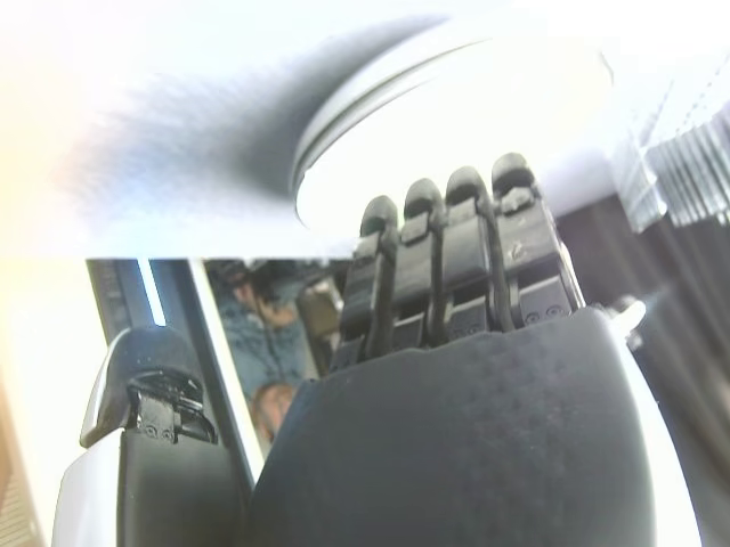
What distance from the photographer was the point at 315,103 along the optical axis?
16.5cm
